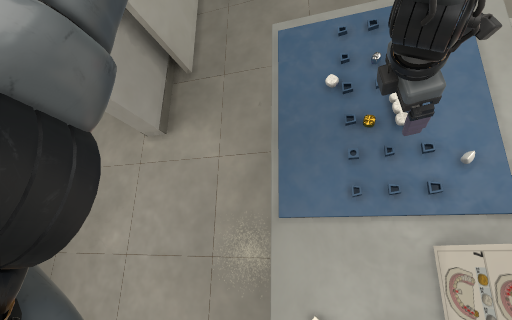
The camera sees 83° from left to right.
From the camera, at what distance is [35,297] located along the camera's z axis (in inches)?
8.99

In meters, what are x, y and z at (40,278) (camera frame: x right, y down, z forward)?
(-0.188, 0.103, 0.252)

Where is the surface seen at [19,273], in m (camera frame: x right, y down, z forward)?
(-0.157, 0.076, 0.193)

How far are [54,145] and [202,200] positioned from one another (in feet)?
5.24

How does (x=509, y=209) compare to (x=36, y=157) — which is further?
(x=509, y=209)

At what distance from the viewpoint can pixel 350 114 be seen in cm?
63.4

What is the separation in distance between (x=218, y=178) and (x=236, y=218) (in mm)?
270

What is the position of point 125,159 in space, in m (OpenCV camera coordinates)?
(-0.906, -0.003, 2.012)

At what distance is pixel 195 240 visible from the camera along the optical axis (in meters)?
1.66

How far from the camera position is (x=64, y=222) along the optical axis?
16.8 centimetres

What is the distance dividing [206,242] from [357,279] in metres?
1.21

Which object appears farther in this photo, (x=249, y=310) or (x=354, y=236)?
(x=249, y=310)

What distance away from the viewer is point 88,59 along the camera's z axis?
172 mm

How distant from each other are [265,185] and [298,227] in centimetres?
101.3

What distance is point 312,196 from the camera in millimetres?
619

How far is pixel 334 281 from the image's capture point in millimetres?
564

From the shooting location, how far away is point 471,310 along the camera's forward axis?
0.45m

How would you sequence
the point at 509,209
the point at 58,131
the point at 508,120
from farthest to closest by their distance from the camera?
the point at 508,120, the point at 509,209, the point at 58,131

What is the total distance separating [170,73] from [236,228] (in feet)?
3.96

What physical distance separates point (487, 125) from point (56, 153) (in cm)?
68.2

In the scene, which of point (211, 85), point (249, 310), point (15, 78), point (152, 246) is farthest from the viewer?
point (211, 85)

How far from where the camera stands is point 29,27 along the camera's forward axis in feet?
0.48

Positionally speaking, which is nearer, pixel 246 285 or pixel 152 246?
pixel 246 285
